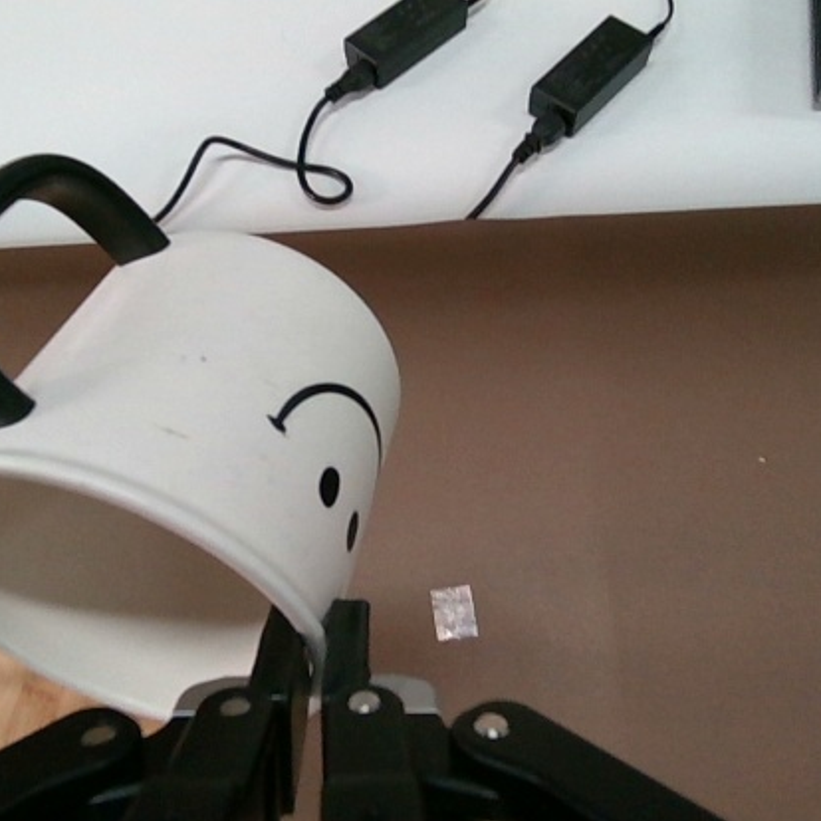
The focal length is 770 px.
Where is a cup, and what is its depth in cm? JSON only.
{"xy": [167, 484], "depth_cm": 12.8}
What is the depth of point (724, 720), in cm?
41.7
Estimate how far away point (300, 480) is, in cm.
14.6
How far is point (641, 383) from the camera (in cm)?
50.8
